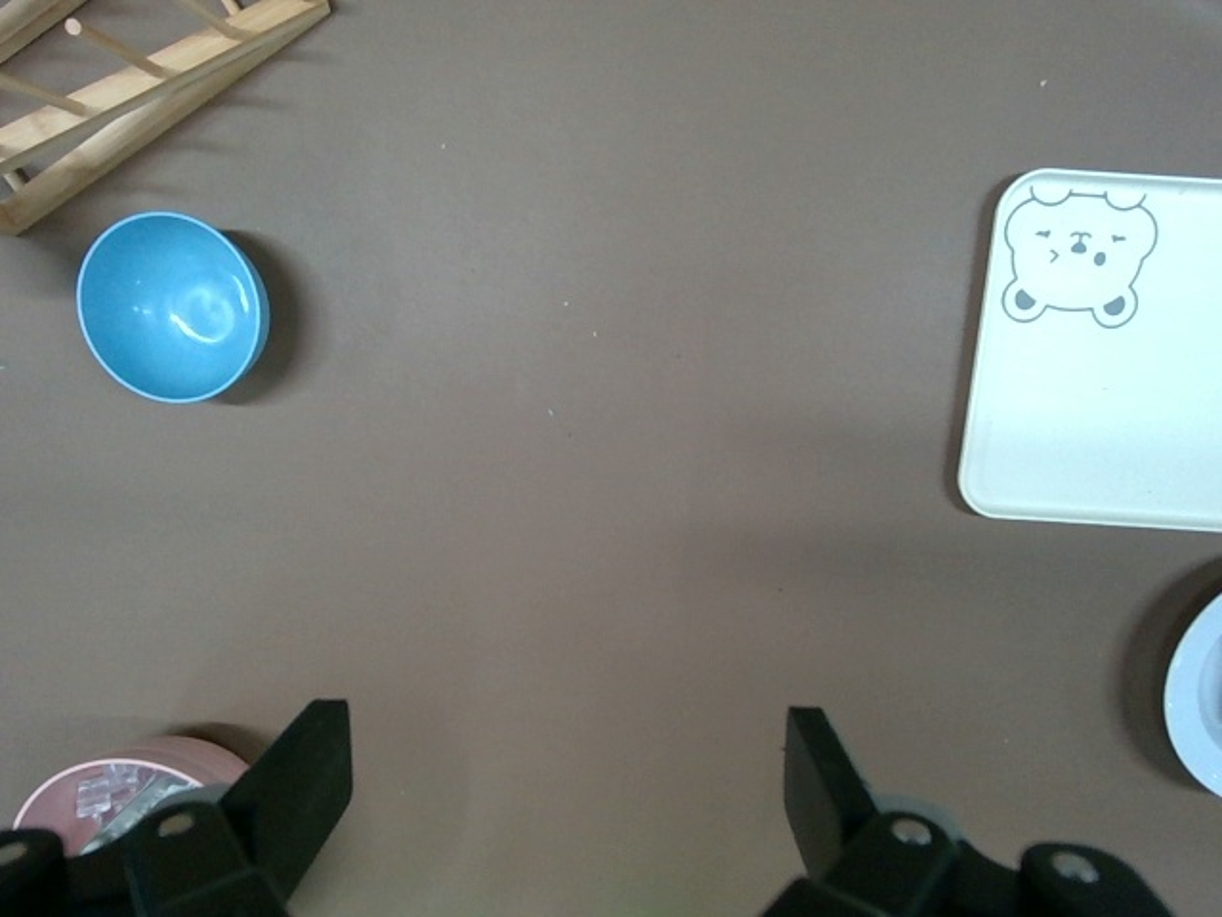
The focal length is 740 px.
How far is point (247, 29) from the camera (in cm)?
51.6
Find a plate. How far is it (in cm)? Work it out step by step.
Position in the image: (1096, 373)
Edge pixels: (1088, 521), (1109, 174)
Size in the image = sqrt((1109 - 1088)^2 + (521 - 174)^2) = 348 px
True size ≈ 26.9 cm
Distance from the camera = focal length * true size / size in the image = 740 * 26.9 / 348 = 57.2 cm
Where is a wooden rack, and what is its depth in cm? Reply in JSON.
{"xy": [96, 125], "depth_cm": 51.8}
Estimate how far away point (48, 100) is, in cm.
47.9
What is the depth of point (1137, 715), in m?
0.629
